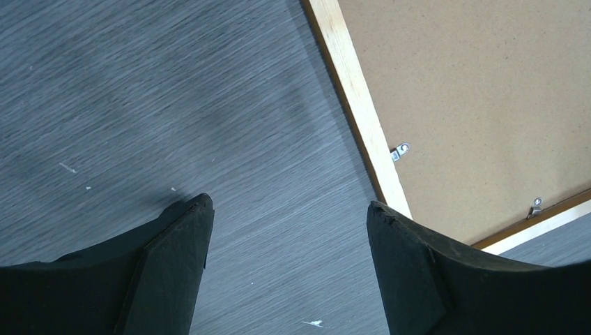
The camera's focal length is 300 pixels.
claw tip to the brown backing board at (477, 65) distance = 0.161 metres
